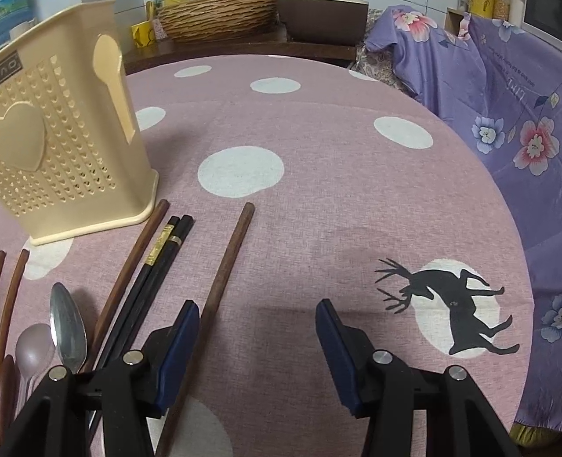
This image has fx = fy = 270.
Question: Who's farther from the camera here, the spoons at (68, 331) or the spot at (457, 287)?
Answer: spot at (457, 287)

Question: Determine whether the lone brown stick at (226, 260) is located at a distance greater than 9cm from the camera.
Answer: yes

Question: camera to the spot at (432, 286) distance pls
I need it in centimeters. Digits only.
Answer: 14.8

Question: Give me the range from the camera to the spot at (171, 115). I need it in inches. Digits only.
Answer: 11.6

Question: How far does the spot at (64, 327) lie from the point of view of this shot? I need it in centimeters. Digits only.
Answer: 10.4

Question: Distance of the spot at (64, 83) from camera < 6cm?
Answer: no

